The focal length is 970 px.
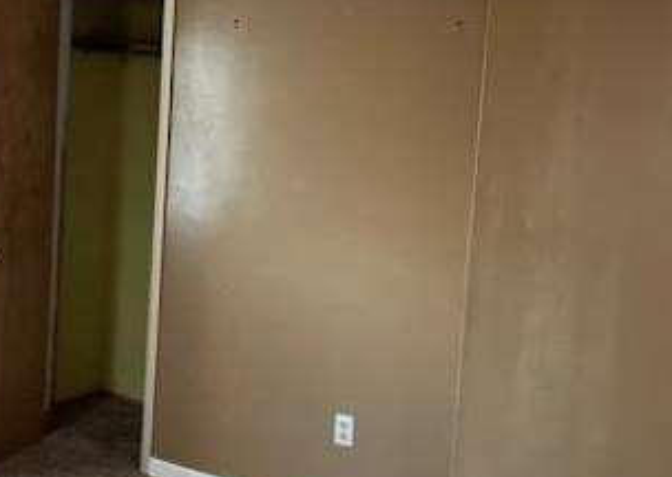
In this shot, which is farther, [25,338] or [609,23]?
[25,338]

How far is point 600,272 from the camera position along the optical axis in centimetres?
280

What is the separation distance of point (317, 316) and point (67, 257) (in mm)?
1721

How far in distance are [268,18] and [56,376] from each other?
2265 millimetres

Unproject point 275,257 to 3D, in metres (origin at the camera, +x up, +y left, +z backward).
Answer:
(-0.07, 0.24, -3.75)

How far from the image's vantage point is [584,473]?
288 centimetres

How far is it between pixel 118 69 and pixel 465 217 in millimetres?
2318

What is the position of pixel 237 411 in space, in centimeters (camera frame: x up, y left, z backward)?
(-69, 40, -387)

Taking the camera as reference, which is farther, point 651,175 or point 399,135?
point 399,135

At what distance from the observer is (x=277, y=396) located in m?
3.79

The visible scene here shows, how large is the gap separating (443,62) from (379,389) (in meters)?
1.20

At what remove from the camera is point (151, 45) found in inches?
191

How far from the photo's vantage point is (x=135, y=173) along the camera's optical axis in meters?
4.95

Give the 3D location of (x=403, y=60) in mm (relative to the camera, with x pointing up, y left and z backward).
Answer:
(629, -232, -3443)

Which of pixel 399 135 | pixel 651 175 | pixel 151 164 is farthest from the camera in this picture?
pixel 151 164

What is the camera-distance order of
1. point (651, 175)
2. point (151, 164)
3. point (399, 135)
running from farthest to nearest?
point (151, 164) > point (399, 135) > point (651, 175)

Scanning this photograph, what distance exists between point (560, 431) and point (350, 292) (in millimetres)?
991

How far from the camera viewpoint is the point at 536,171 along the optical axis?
2.85 metres

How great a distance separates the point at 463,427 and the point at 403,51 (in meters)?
1.31

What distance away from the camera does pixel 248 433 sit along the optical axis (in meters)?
3.86

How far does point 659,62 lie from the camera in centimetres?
270

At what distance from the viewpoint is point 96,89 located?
15.7 feet

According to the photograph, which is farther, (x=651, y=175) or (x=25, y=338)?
(x=25, y=338)
